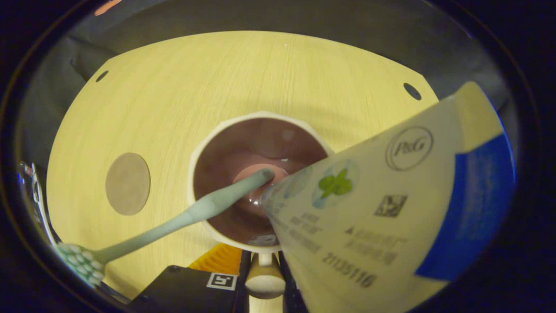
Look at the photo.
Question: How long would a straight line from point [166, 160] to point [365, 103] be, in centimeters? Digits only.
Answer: 33.0

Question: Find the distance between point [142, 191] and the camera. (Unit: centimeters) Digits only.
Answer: 17.5

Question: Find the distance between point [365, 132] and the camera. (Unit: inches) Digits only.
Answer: 9.0

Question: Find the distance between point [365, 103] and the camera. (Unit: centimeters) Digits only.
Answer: 25.0

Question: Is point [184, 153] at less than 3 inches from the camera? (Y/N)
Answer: N

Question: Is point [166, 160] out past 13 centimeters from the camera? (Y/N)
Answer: Y

